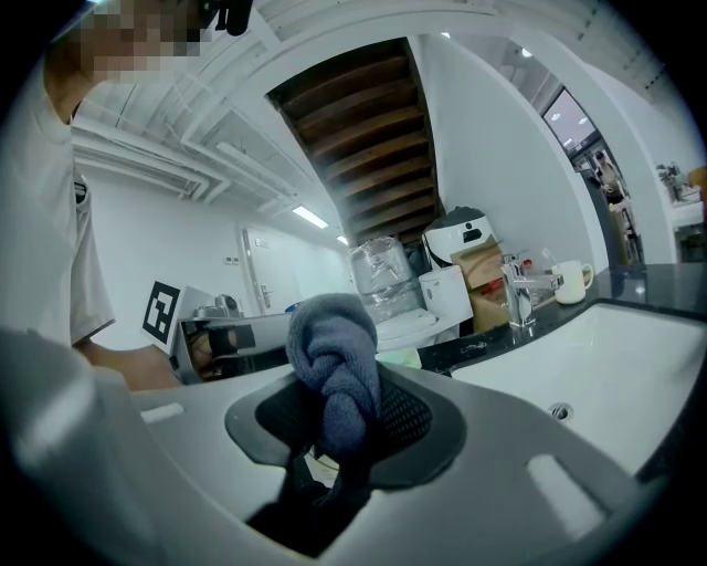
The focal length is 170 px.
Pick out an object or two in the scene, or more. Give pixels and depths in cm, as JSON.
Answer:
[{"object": "bunched dark blue-grey cloth", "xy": [337, 375], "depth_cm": 7.4}]

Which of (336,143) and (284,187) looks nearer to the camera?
(336,143)

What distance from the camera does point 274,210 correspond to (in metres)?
2.49

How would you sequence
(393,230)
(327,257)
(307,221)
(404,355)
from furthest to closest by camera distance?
(327,257) > (307,221) > (393,230) > (404,355)

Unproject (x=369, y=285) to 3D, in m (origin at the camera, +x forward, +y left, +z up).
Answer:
(1.422, -0.157, -0.064)

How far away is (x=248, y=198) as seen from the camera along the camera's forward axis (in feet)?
6.90

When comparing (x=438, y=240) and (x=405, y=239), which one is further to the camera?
(x=405, y=239)

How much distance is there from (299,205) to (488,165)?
2491 millimetres

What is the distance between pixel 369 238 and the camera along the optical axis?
235.9 centimetres

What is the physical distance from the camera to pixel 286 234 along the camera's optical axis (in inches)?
116.78

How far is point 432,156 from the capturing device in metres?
1.43

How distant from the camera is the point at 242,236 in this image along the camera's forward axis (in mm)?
2010

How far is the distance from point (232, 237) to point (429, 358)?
7.830 ft

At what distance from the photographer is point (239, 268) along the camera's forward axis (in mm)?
1854

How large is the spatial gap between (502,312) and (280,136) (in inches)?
84.72

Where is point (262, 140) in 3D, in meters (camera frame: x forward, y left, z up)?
(1.396, 0.973, 1.508)

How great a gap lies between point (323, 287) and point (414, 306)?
264.2 cm

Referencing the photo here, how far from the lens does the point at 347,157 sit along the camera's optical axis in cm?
152.0
